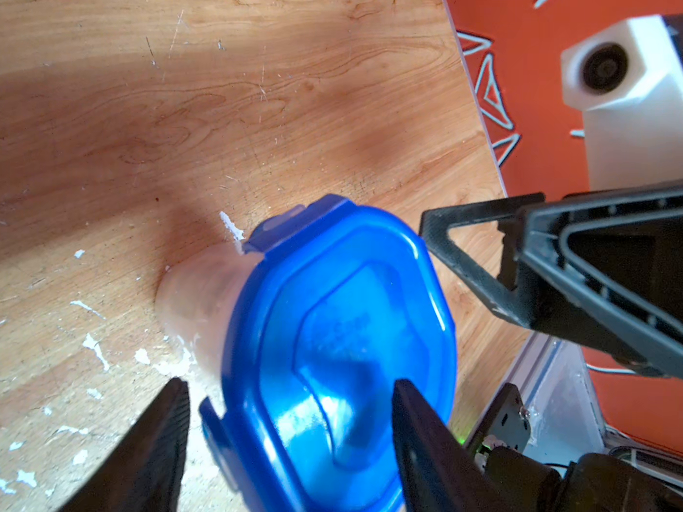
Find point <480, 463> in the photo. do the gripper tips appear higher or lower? Higher.
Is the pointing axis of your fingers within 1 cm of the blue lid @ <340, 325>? No.
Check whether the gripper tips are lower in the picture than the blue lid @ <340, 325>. Yes.
